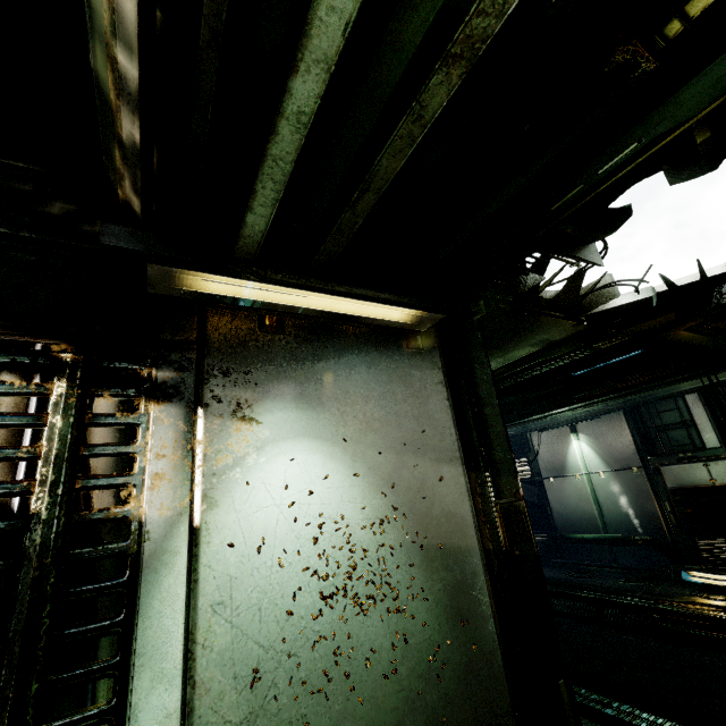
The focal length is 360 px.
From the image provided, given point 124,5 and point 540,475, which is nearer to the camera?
point 124,5

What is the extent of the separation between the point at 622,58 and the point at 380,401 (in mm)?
1745

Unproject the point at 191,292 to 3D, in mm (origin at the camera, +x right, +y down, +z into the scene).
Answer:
(-865, -357, 1827)

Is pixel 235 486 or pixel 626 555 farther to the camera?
pixel 626 555

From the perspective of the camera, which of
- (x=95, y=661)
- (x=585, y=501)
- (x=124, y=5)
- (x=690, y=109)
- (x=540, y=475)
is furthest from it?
(x=540, y=475)

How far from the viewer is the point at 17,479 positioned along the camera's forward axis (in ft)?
4.34

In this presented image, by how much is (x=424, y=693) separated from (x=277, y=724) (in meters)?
0.72

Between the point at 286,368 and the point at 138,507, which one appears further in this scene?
the point at 286,368

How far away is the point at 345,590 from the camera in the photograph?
1619 millimetres

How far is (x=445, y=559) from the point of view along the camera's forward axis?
2.03m

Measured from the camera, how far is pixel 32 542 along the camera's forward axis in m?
1.28

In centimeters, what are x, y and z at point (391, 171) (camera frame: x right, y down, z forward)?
(10, -69, 131)

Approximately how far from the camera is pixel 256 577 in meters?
1.57

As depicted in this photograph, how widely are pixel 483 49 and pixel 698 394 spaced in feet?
40.6

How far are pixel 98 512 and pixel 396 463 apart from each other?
1406 millimetres

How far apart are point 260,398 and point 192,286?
0.64 metres

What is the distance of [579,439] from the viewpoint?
1232 centimetres

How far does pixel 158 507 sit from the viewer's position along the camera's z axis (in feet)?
4.81

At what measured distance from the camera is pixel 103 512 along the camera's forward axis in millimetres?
1403

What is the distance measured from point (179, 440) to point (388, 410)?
1146mm

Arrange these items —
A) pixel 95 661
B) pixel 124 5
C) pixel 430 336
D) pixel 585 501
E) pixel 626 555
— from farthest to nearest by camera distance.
pixel 585 501
pixel 626 555
pixel 430 336
pixel 95 661
pixel 124 5

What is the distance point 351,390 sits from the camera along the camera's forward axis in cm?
214

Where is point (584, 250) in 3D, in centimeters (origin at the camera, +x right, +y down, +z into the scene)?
(177, -90, 289)
